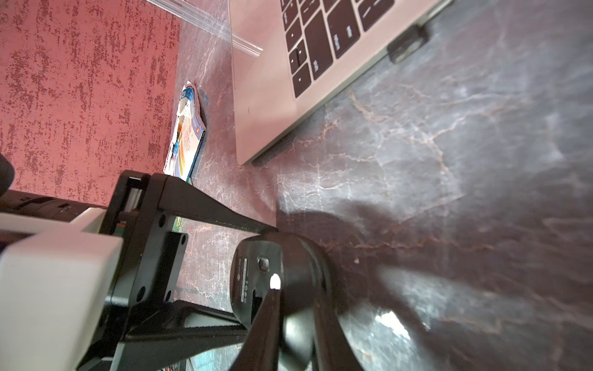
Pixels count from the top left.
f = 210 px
[request] how far forward along the gripper's axis is the laptop relative to the finger tips
Answer in meters.
[reply] 0.10 m
[request] What planar move lines the claw up with the laptop, no forward motion? Answer in meters.
[reply] right 0.01 m and up 0.10 m
